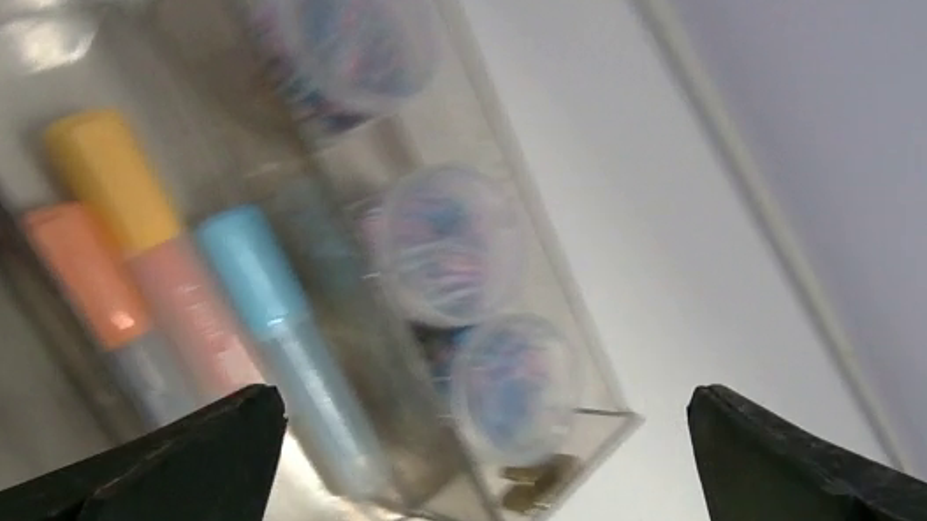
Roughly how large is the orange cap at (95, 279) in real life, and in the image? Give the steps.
Real size: about 4.5 cm
Edges: (49, 209), (135, 338)
Size in pixels = sqrt((135 - 49)^2 + (338 - 209)^2) = 155 px
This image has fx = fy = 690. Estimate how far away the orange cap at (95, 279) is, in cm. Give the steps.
Distance from the camera = focal length * real size / size in pixels = 690 * 4.5 / 155 = 20.0 cm
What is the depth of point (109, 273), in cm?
21.3
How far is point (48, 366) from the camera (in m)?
0.211
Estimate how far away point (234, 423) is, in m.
0.127
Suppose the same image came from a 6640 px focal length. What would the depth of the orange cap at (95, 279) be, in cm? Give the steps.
Distance from the camera = focal length * real size / size in pixels = 6640 * 4.5 / 155 = 192.8 cm
